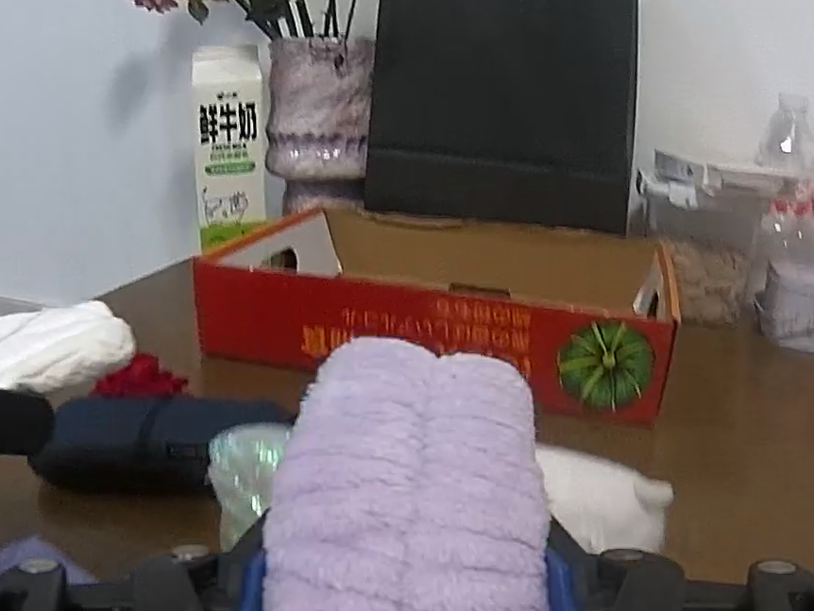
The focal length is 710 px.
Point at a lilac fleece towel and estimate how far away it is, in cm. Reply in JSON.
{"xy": [407, 513], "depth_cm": 10.7}
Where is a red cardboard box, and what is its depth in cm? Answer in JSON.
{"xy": [460, 296], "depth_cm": 42.2}
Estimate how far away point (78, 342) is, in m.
0.205
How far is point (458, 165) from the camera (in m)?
0.644
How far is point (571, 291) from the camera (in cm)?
62.7
